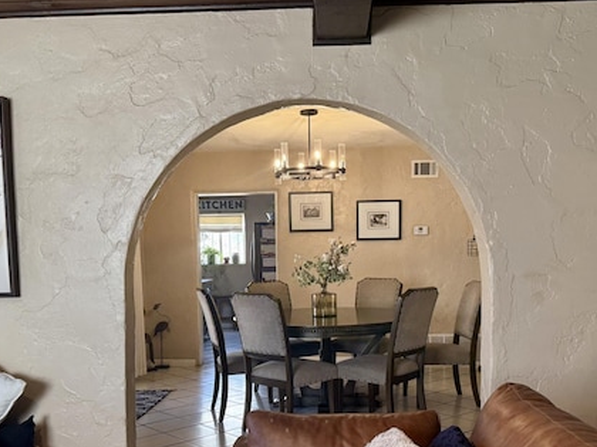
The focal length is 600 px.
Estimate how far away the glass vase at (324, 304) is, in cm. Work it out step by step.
Opposite edges: (322, 290), (322, 319)
Physical size ≈ 21.4 cm
Apparent size = 319 − 290 = 29 px
Depth = focal length × physical size / apparent size = 600 × 21.4 / 29 = 442.8 cm
